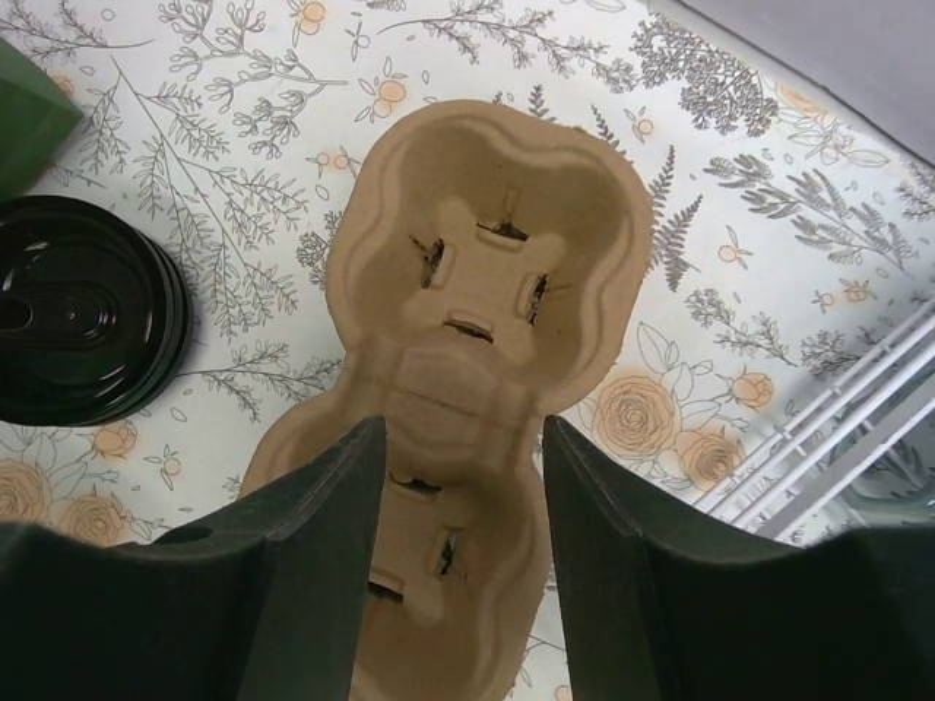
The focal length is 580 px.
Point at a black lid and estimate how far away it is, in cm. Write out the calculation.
Location: (95, 300)
Edge pixels: (96, 208), (96, 422)
Apparent size = 422 - 208 = 214 px
Actual size ~ 8.5 cm
Depth = focal length * actual size / apparent size = 580 * 8.5 / 214 = 23.0 cm
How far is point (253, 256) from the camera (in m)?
0.27
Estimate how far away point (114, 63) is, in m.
0.28
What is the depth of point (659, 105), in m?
0.28
